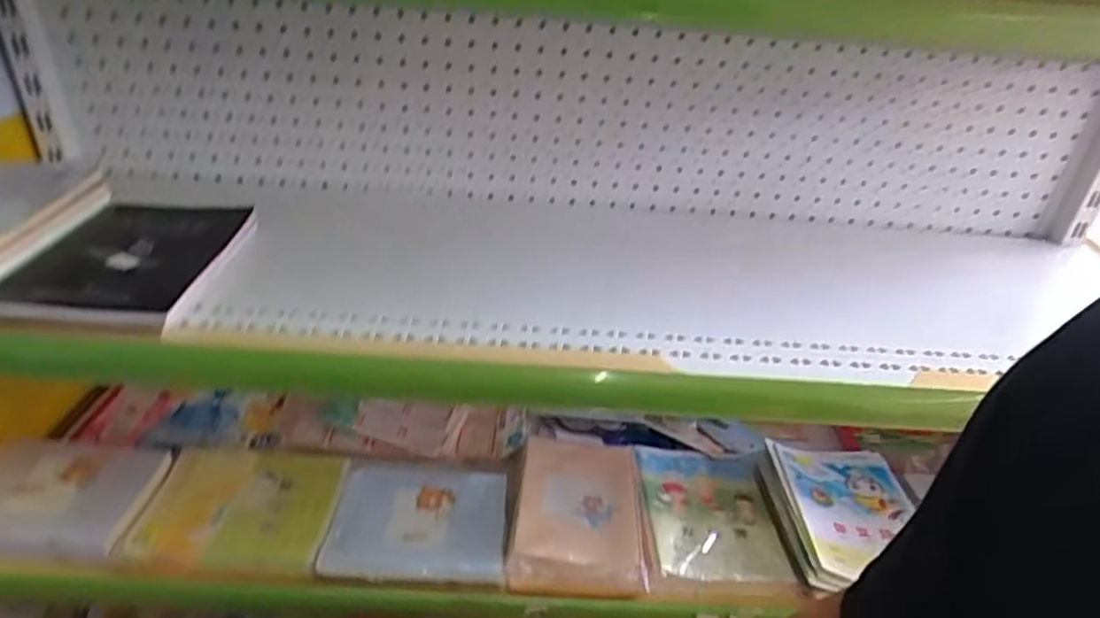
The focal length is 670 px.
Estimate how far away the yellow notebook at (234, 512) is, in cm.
69.6
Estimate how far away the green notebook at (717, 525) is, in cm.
74.4
